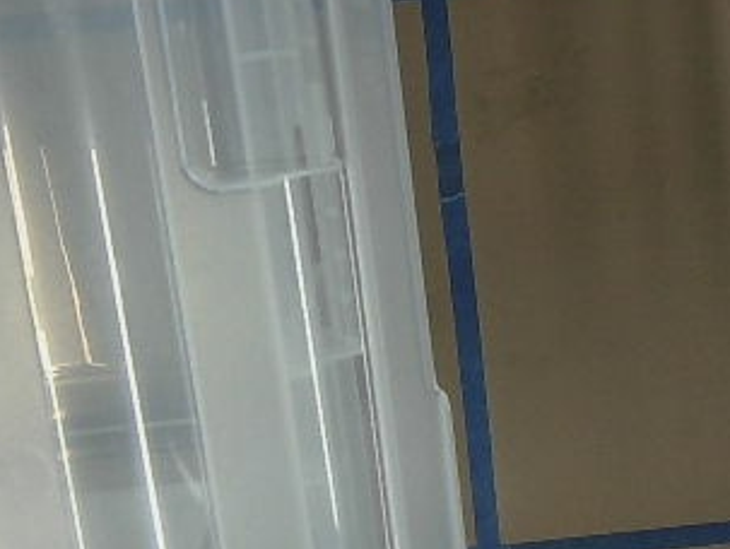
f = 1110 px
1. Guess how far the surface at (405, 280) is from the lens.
About 28.4 centimeters from the camera.
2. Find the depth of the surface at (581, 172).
That's 43.8 centimeters.
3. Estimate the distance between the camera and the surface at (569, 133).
The depth is 43.5 centimeters.
